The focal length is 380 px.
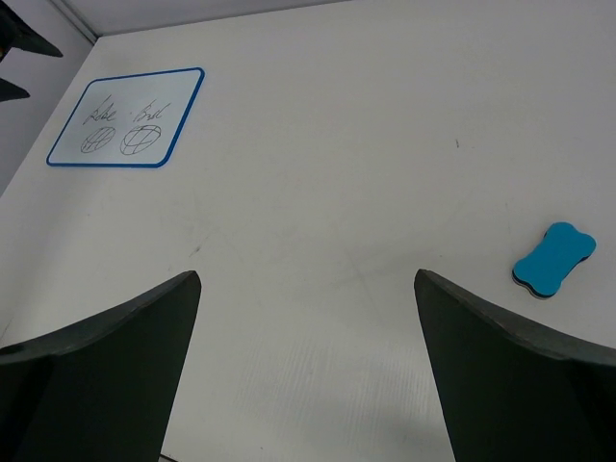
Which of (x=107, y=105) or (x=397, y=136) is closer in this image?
(x=397, y=136)

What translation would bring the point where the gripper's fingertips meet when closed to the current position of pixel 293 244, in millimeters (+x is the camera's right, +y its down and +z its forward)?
(-20, -4, 323)

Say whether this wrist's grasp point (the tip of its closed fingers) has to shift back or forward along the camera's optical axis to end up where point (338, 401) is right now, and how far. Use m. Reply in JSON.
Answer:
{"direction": "forward", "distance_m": 0.229}

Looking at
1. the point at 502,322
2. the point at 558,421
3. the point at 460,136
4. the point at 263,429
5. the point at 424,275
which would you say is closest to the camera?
the point at 558,421

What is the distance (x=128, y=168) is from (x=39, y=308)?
252 millimetres

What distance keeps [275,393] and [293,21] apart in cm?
61.9

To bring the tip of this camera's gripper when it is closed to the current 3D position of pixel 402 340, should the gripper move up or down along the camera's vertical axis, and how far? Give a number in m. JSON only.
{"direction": "down", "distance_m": 0.091}

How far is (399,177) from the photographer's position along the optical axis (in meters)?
0.471

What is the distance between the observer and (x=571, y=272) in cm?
36.9

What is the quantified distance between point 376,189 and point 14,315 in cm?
56.5

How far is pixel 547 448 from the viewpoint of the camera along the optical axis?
71 mm

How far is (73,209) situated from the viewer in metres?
0.627

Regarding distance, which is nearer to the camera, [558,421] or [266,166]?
[558,421]

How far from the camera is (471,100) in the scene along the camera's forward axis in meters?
0.493

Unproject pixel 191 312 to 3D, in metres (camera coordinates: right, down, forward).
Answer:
(-0.046, 0.030, 0.144)

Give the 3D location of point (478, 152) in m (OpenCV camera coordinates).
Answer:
(0.204, -0.099, 0.456)

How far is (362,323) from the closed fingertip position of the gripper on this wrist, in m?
0.274

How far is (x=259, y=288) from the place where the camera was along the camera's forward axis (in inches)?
18.10

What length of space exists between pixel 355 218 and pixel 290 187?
107mm

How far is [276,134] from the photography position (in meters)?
0.563

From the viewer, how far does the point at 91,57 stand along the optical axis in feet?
2.762

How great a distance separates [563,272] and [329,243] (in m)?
0.244

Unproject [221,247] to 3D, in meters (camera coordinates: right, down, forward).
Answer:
(-0.118, 0.018, 0.502)

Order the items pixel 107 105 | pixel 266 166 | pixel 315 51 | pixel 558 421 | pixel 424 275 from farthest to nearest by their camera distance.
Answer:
1. pixel 107 105
2. pixel 315 51
3. pixel 266 166
4. pixel 424 275
5. pixel 558 421

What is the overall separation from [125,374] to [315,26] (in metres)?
0.687

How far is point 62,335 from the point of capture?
8.7 cm

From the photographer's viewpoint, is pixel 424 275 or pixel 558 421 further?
pixel 424 275
